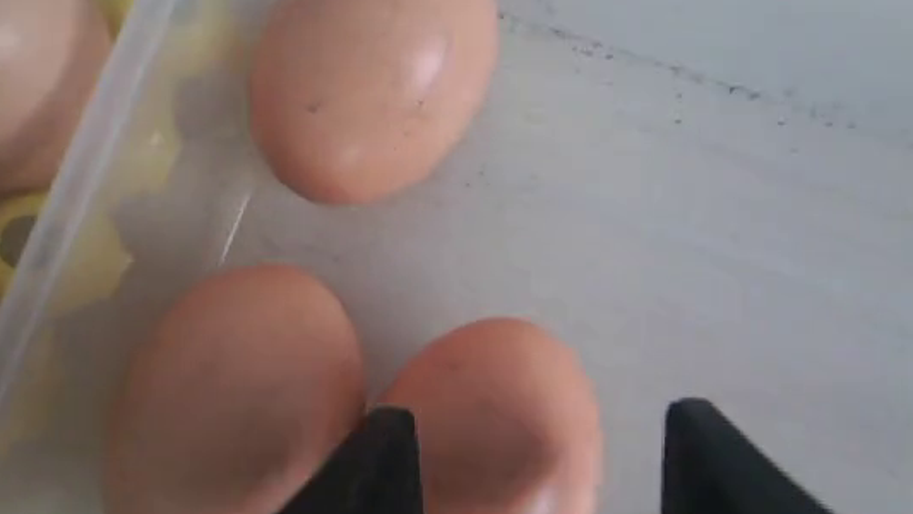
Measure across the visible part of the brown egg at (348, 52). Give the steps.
Real size ≈ 4.2 cm
Endpoints: (267, 21), (479, 104)
Size in the image = √((479 - 267)² + (104 - 21)²) = 228 px
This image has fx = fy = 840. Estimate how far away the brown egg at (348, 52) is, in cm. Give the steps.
Depth = focal length × real size / size in the image = 840 × 4.2 / 228 = 15.5 cm
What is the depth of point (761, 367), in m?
0.19
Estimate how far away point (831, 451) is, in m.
0.18
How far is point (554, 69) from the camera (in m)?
0.20
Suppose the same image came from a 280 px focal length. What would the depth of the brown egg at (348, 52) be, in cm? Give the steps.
Depth = focal length × real size / size in the image = 280 × 4.2 / 228 = 5.2 cm
